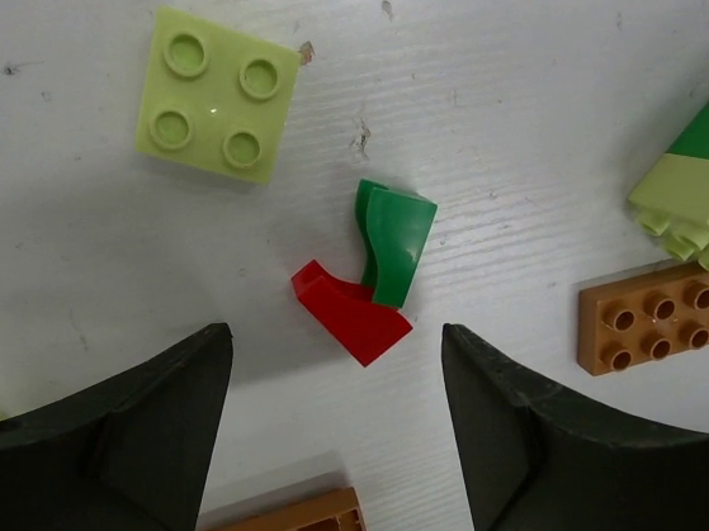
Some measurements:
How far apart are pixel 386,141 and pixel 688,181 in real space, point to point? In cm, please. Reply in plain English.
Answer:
From pixel 386,141 to pixel 688,181 it is 9.4 centimetres.
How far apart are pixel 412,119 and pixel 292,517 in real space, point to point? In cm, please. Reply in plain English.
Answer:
From pixel 412,119 to pixel 292,517 it is 13.7 centimetres.
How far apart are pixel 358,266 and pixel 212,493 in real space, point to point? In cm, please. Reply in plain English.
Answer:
From pixel 358,266 to pixel 212,493 it is 9.5 centimetres.
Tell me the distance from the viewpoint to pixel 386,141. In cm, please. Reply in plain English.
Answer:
Measured from the camera, pixel 386,141 is 14.3 centimetres away.
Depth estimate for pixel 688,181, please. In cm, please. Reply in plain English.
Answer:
As far as I can tell, pixel 688,181 is 15.1 centimetres from the camera.
